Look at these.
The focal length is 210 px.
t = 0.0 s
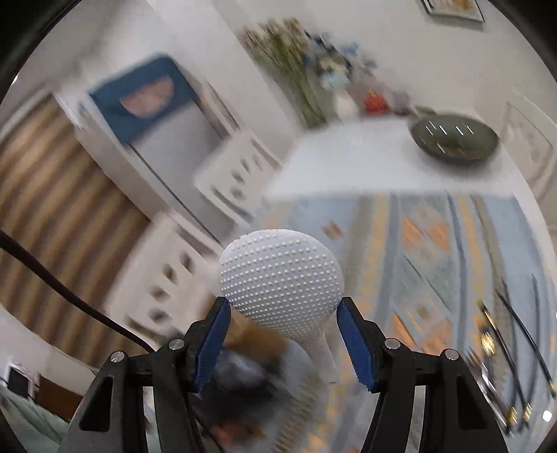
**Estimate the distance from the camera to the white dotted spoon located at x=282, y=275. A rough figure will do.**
I'd say 4 inches.

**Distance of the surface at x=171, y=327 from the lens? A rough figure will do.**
Depth: 20 inches.

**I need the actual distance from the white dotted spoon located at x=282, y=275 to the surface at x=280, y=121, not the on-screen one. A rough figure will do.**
They're about 33 inches apart.

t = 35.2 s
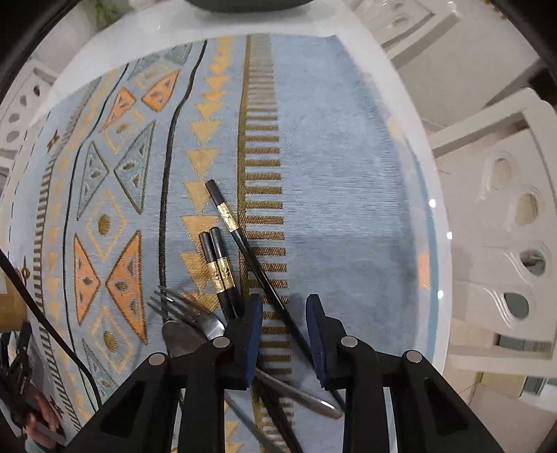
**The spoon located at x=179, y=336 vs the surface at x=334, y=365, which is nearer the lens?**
Should be the surface at x=334, y=365.

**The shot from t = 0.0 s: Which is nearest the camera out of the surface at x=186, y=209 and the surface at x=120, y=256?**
Pretty sure it's the surface at x=186, y=209.

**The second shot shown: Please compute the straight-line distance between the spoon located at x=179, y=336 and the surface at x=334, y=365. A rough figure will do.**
Around 4 inches, point to point.

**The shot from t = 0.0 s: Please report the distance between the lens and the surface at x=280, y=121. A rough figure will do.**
It's about 31 inches away.

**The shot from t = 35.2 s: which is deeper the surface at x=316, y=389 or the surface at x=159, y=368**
It would be the surface at x=316, y=389.

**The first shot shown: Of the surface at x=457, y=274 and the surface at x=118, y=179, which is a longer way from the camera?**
The surface at x=118, y=179 is more distant.

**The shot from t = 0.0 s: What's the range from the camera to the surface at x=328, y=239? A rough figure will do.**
Looks like 17 inches.

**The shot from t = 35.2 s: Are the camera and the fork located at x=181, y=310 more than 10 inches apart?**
no

